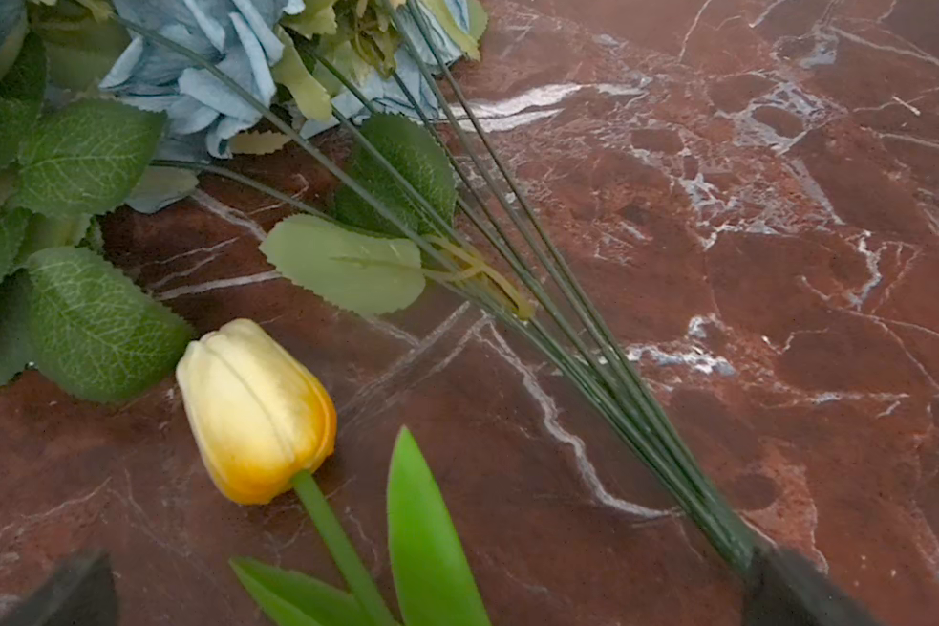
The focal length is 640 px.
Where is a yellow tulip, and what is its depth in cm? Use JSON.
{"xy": [258, 411], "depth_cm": 15.3}
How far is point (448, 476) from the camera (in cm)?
17.6
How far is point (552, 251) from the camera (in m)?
0.221
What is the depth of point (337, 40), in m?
0.226
